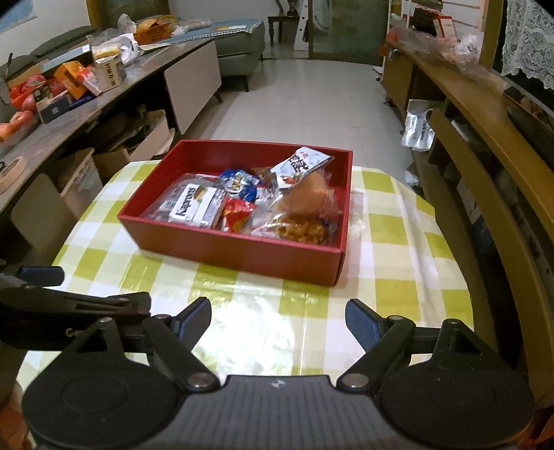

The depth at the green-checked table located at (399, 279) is 29cm.
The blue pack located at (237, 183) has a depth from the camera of 40cm.
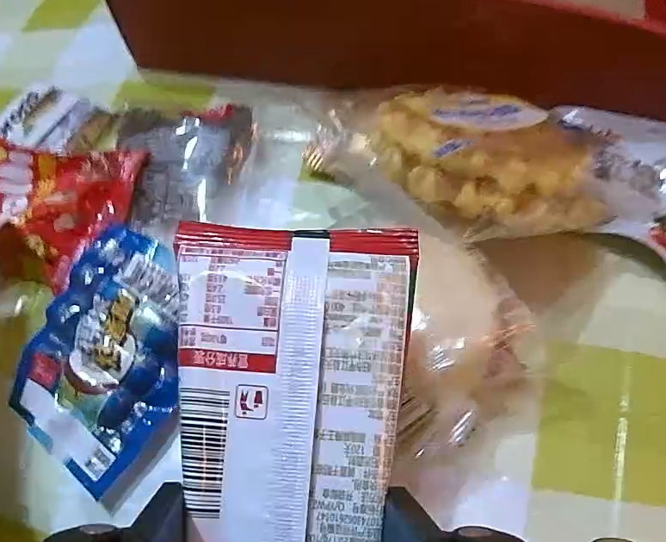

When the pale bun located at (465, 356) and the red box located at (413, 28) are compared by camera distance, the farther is the red box.
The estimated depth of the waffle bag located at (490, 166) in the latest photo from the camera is 19cm.
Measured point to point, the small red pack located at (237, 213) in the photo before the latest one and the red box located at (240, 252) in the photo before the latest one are 7cm apart.
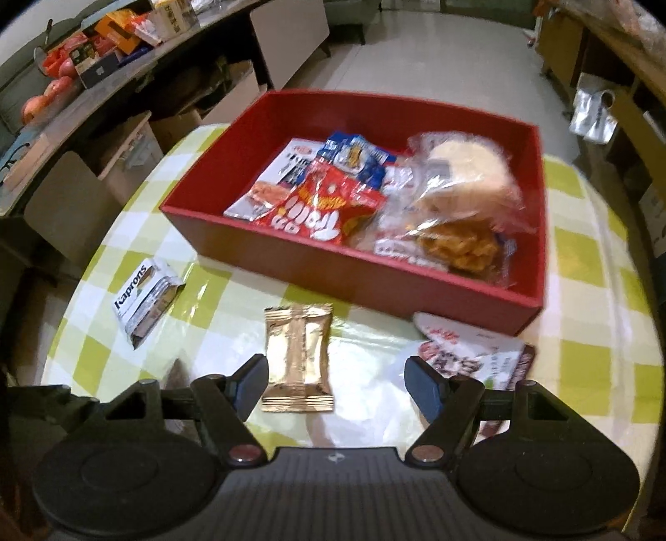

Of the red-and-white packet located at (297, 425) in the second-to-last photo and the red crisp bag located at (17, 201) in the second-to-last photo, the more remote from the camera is the red crisp bag.
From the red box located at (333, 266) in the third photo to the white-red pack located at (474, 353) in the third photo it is 11cm.
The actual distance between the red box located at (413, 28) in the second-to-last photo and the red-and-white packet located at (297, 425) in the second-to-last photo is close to 18cm.
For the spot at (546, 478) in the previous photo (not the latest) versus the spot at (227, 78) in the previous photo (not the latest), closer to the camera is the spot at (546, 478) in the previous photo (not the latest).
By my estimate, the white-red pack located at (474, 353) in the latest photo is 18cm from the camera.
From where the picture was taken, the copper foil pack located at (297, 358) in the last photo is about 21cm away.
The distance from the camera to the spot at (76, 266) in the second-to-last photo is 24cm.
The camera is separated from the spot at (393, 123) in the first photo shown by 114cm.
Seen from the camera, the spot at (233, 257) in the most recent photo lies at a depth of 25cm.
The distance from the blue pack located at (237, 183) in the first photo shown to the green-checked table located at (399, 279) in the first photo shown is 27cm.
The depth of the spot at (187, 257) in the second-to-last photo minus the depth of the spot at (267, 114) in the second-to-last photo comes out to -15cm.
